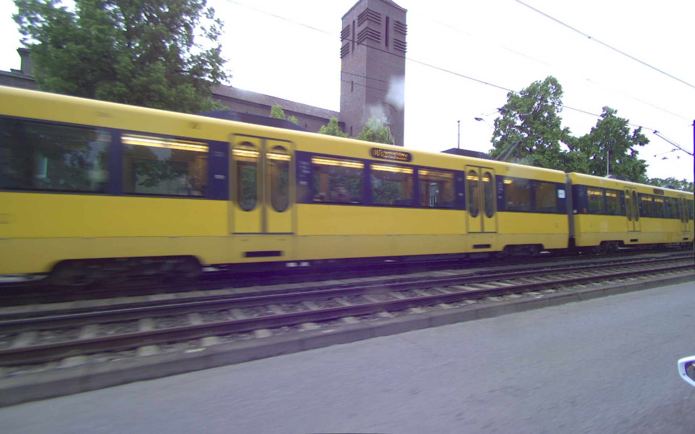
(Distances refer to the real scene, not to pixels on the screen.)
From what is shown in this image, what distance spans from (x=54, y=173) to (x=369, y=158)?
657 cm

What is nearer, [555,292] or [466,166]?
[555,292]

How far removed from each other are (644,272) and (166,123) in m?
13.8

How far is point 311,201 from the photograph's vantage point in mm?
10362

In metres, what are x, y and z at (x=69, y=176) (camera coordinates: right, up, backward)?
(-4.90, 0.72, -6.23)

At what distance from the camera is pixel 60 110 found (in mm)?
6153

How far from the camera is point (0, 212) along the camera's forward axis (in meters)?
5.76

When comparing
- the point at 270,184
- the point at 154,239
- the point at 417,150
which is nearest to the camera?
the point at 154,239

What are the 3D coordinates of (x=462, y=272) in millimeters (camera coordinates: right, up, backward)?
(3119, -1413, -9906)

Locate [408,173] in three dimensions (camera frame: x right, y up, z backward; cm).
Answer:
(212, 160, -1290)

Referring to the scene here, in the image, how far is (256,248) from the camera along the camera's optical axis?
7.82 m

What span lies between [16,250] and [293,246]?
4.81 meters

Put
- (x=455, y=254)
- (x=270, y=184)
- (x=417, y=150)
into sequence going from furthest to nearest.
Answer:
(x=455, y=254) → (x=417, y=150) → (x=270, y=184)

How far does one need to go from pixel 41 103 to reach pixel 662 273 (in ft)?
49.1

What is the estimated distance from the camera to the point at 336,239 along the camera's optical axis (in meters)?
8.87

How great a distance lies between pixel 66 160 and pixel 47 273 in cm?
188

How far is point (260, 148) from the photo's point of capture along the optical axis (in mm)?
7972

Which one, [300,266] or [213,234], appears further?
[300,266]

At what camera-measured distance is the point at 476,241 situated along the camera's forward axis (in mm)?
11541

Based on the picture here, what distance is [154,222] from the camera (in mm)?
6800

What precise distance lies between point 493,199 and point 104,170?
35.7 ft

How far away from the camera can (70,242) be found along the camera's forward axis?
20.2 feet
